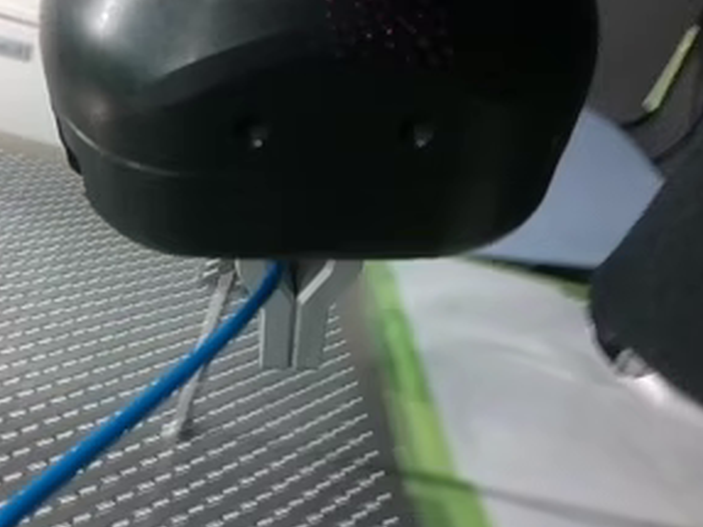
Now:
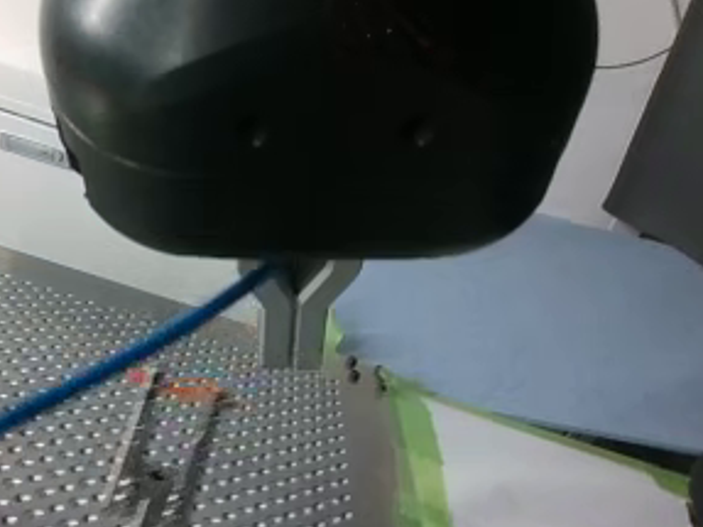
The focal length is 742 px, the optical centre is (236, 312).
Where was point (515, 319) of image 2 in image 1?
hidden
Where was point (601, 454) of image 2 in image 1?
[520, 274]
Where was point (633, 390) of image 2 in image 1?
[544, 224]
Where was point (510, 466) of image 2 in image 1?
[450, 285]
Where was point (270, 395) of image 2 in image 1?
hidden
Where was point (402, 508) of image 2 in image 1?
[372, 314]
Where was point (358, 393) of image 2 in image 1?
hidden
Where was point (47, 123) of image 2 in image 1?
[2, 17]
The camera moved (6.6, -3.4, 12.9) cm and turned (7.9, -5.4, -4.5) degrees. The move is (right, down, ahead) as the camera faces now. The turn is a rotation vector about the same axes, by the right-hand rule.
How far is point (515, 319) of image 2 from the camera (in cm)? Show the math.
Same point in image 1: hidden, so can't triangulate
Depth by eye ≈ 92.2 cm
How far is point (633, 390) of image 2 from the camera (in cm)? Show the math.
Same point in image 1: (544, 224)
Lens distortion: small
With the camera's turn undone = (544, 224) rotated by (-7.9, 5.4, 4.5) degrees = (630, 353)
Disparity in y = 353 − 390 = -37 px
Pixels from centre = 353 − 312 = 41 px
Depth = (focal length × move down − pixels from centre × move ahead) / disparity = (742 × (-3.4) − 41 × 12.9) / (-37) = (-2522.8 − 528.9) / (-37) = -3051.7 / (-37) = 82.5 cm
